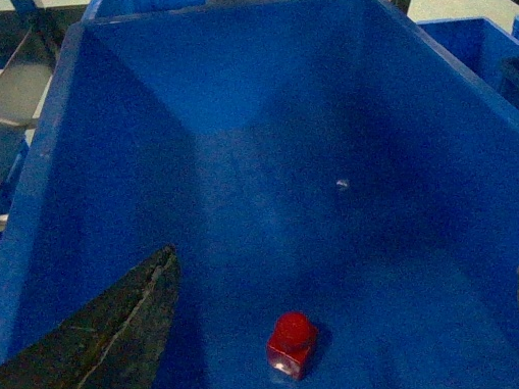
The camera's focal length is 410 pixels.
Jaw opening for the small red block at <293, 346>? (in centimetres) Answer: 3.3
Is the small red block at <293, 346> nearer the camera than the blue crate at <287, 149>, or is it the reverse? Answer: small red block
